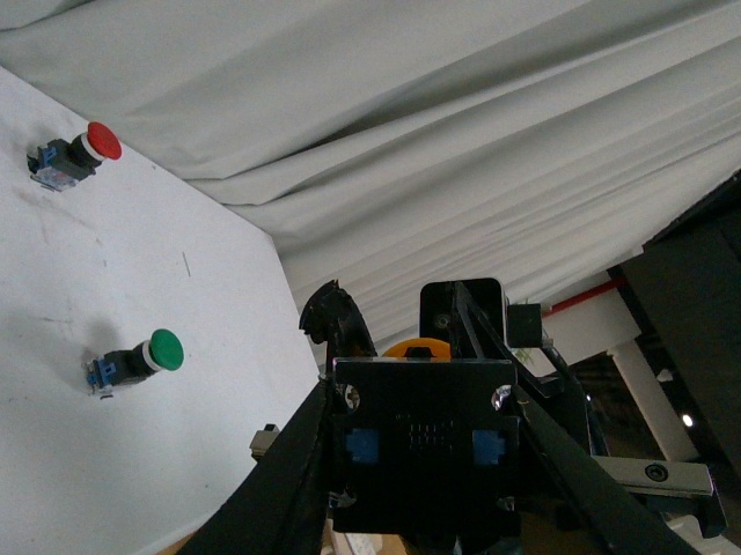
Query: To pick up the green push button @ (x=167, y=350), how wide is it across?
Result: approx. 3.3 cm
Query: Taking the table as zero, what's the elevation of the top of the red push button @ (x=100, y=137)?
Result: approx. 7.5 cm
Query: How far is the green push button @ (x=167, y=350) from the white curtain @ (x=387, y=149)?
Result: approx. 55.9 cm
